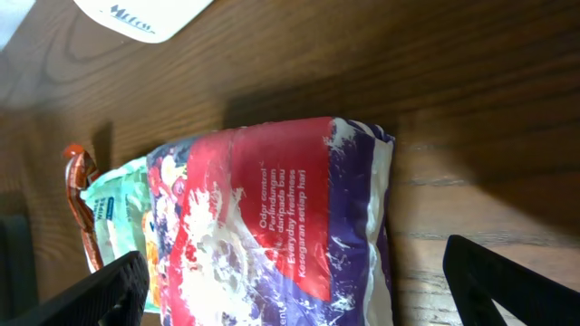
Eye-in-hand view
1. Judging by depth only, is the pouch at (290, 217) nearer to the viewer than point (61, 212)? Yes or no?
Yes
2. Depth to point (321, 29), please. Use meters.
0.156 meters
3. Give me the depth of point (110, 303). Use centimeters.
7.6 centimeters
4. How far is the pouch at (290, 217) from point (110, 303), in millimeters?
59 millimeters
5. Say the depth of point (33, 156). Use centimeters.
43.0 centimeters
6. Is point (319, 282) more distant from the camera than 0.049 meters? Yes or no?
Yes
